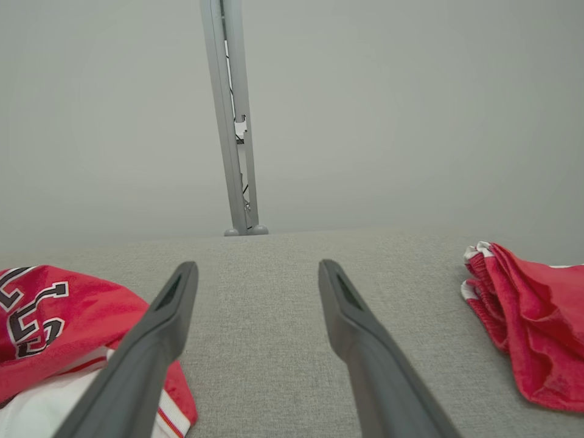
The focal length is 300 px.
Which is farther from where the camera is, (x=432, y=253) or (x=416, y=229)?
(x=416, y=229)

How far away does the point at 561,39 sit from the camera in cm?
62.5

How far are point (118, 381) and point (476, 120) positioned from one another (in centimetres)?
78.8

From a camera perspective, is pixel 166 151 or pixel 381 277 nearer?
pixel 381 277

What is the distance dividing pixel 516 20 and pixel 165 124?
0.699 m

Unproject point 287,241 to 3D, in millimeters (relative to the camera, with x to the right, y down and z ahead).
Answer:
(-8, 32, 431)

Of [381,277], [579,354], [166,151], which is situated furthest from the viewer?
[166,151]

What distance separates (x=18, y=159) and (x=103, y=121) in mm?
242

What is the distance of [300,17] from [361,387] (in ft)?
2.158

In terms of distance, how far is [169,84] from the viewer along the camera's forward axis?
60.3cm

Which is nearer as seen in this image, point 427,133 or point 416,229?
point 416,229

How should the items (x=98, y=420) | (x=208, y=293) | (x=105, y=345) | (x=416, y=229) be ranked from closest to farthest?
(x=98, y=420) → (x=105, y=345) → (x=208, y=293) → (x=416, y=229)

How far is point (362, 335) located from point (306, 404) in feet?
0.518

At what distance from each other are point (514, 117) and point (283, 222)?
53.2cm

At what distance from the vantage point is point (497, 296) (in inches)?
10.81

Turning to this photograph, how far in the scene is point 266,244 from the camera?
16.54 inches

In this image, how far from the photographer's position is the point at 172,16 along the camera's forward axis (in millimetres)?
557

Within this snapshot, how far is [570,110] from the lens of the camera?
680 millimetres

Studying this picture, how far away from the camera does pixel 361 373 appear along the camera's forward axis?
7.0cm

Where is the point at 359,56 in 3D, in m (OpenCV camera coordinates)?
(0.125, -0.311, 0.620)

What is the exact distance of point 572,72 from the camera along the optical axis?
650 mm

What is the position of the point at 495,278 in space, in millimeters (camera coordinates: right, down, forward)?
(166, 50, 264)

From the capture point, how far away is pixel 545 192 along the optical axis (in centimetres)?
75.9
